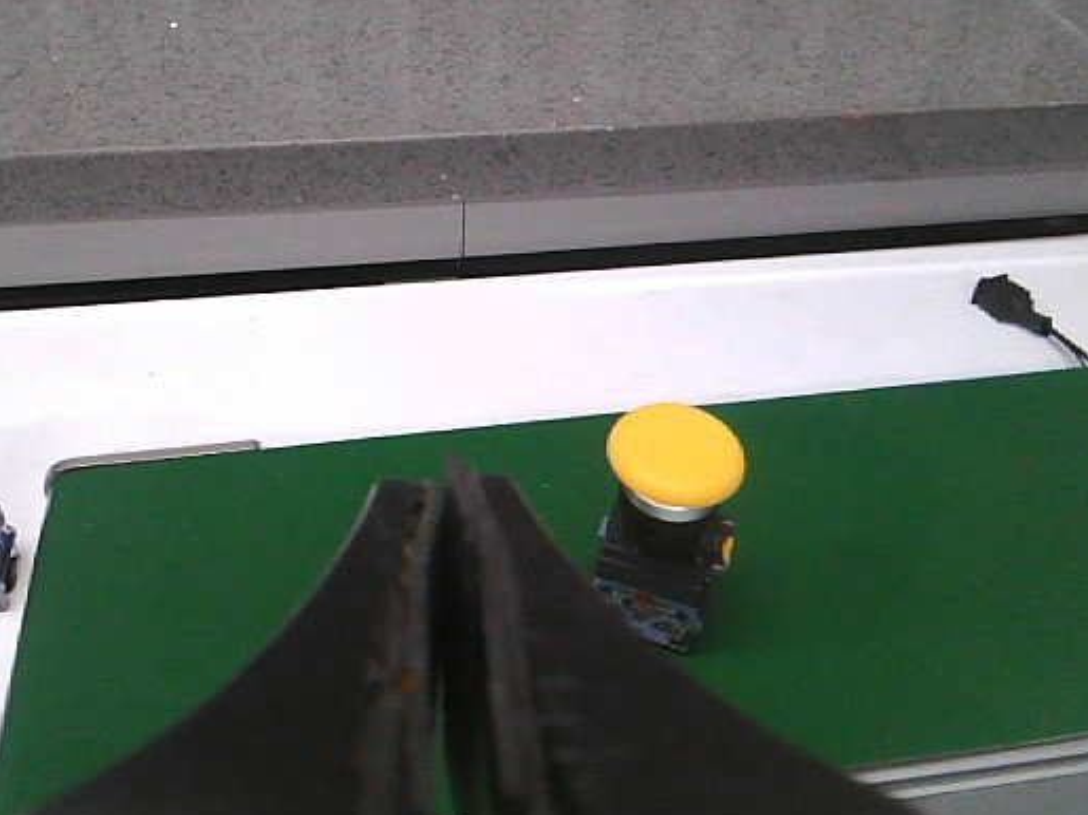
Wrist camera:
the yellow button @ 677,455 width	40 millimeters
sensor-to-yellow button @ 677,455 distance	310 millimeters
